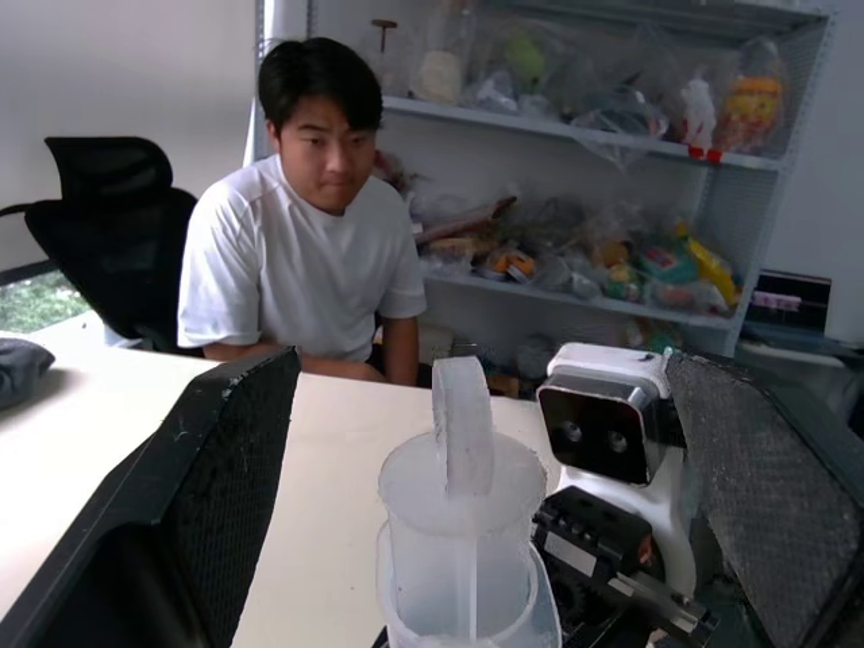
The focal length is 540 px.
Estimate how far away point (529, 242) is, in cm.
169.0
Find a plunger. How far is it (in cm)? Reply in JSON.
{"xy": [465, 427], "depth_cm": 9.7}
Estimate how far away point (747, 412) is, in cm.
7.7
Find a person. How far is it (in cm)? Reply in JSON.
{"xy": [303, 257], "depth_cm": 93.6}
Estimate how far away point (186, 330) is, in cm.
91.8
